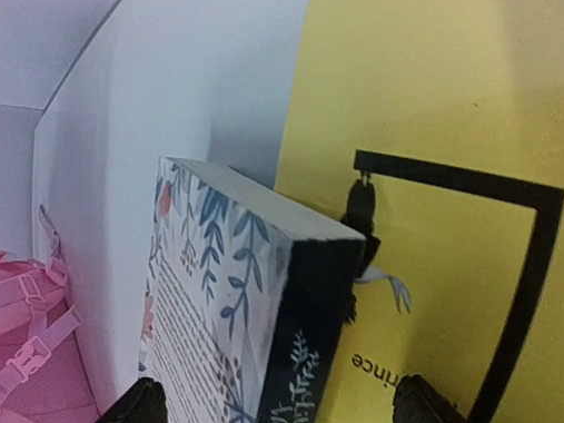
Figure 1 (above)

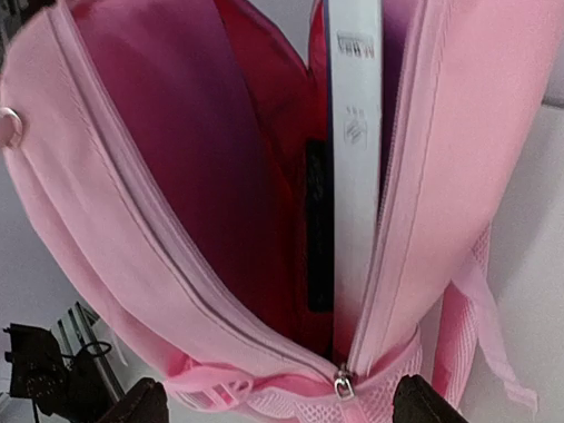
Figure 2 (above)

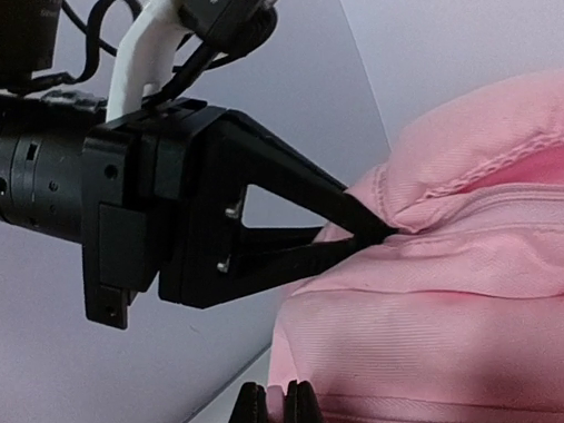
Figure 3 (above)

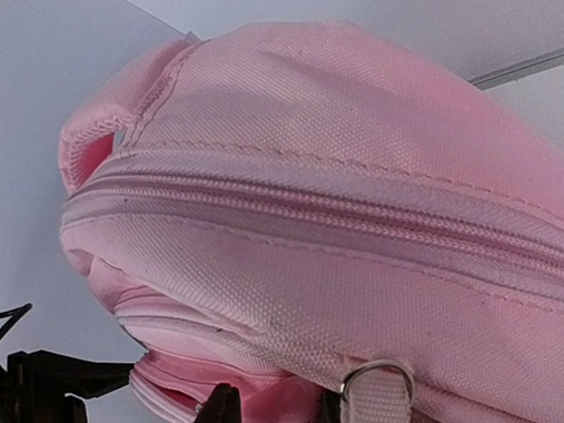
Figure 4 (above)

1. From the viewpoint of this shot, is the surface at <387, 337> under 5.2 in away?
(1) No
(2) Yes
2
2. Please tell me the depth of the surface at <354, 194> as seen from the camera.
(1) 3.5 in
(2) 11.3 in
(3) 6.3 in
1
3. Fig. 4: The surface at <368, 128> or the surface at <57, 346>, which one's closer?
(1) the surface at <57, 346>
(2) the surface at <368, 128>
2
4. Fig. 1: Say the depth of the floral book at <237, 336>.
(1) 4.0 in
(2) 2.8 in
1
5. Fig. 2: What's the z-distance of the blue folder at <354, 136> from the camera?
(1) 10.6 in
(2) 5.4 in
2
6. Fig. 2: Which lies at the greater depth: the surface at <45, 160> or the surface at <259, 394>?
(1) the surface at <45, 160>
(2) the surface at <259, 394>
2
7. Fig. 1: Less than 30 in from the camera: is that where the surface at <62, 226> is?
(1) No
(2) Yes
2
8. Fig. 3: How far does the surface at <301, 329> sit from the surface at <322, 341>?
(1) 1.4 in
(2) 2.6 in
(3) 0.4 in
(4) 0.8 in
3
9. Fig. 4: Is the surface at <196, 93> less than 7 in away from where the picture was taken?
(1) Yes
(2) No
1
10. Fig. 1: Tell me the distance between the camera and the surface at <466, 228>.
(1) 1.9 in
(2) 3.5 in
2
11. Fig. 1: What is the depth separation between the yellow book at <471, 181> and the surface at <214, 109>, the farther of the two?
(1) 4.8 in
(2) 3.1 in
1
